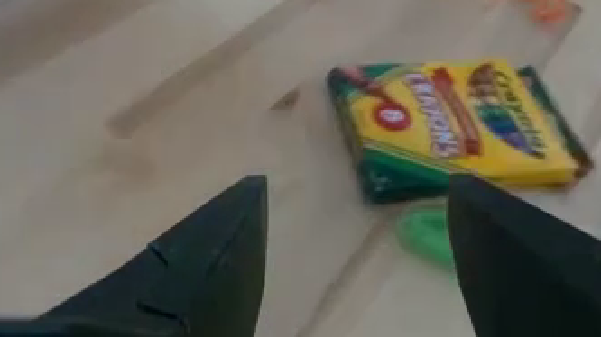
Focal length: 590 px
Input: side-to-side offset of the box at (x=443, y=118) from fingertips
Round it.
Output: 5 centimeters to the right.
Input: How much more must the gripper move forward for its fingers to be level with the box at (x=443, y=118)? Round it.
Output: Around 15 centimeters.
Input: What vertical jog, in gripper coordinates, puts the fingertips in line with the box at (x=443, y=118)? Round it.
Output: 5 centimeters down.
